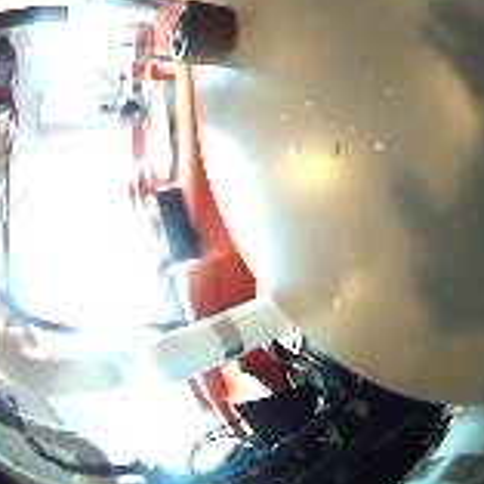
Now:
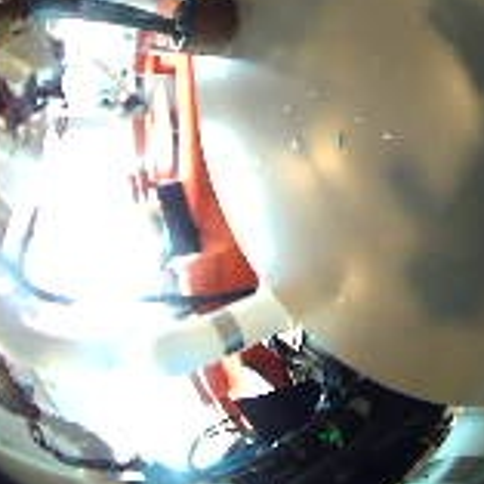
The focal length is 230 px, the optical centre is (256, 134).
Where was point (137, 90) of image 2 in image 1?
[135, 96]
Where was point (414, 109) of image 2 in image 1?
[410, 118]
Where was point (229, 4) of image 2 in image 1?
[229, 15]
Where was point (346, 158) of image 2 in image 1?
[344, 165]
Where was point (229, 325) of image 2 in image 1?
[229, 329]
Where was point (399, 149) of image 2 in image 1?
[397, 157]
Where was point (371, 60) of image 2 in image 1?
[368, 70]
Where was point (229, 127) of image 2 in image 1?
[229, 135]
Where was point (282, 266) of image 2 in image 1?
[281, 271]
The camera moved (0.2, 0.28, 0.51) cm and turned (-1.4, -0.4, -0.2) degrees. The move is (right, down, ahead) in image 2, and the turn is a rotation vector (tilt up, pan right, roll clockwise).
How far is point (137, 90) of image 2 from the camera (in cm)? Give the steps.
Same point in image 1: (135, 96)
Lens distortion: too large to triangulate
Estimated depth ≈ 460.2 cm
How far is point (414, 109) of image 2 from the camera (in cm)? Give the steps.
Same point in image 1: (410, 118)
Lens distortion: too large to triangulate
Estimated depth ≈ 15.9 cm
